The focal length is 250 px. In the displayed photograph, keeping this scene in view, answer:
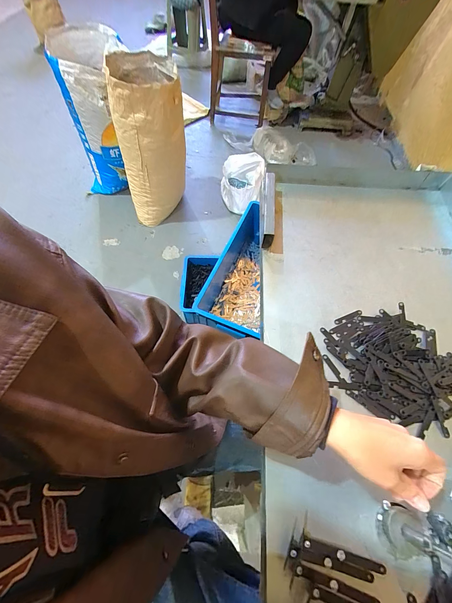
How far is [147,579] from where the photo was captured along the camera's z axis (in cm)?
25.2

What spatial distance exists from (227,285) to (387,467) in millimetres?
947

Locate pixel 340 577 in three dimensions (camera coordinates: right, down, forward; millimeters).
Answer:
(120, 291, 265)

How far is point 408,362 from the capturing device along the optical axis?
36.6cm

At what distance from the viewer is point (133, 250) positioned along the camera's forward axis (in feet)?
5.217

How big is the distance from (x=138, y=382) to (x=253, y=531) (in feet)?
2.736

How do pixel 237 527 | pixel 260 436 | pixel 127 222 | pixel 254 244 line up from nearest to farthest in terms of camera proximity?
1. pixel 260 436
2. pixel 237 527
3. pixel 254 244
4. pixel 127 222

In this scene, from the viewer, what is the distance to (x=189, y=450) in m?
0.283

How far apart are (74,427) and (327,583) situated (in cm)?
30.9

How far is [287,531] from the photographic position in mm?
283

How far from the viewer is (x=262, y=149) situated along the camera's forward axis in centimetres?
200.2

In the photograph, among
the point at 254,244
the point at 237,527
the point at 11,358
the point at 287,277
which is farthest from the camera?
the point at 254,244

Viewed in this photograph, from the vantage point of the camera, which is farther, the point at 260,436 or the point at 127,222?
the point at 127,222

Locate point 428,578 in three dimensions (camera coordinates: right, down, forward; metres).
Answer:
(0.216, 0.296, 0.269)

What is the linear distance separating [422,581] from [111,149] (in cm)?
183.6

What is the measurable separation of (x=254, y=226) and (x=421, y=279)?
838 mm

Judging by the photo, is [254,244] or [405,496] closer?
[405,496]

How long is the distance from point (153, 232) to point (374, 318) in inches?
56.05

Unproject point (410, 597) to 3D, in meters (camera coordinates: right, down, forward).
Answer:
(0.192, 0.307, 0.261)

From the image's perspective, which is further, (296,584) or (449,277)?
(449,277)

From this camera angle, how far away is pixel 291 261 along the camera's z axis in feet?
1.526

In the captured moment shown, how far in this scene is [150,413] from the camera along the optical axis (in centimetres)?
23.6

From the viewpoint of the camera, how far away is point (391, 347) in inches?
14.73
